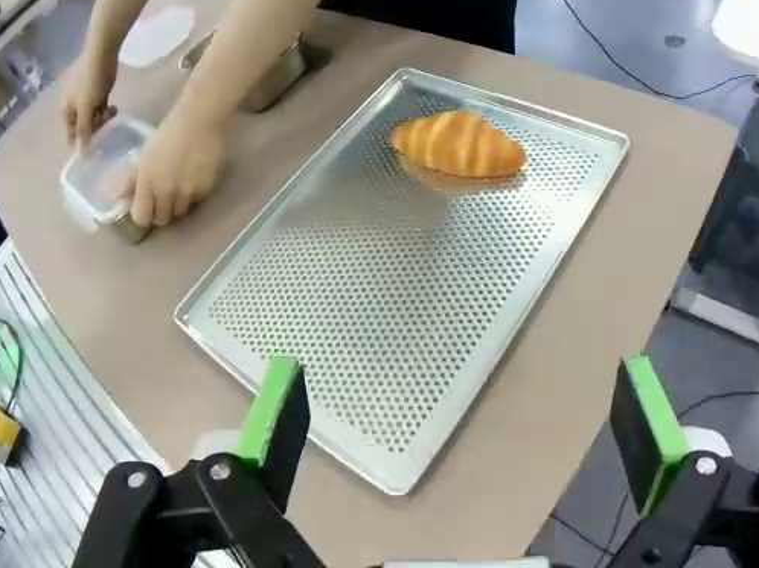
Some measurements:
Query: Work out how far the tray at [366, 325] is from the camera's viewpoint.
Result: ~47.9 cm
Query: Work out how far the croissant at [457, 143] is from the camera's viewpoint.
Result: ~53.5 cm
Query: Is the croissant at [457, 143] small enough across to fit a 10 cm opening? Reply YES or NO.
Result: YES
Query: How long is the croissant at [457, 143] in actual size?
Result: ~13.6 cm
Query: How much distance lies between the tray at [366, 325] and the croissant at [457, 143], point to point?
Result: ~19.4 cm
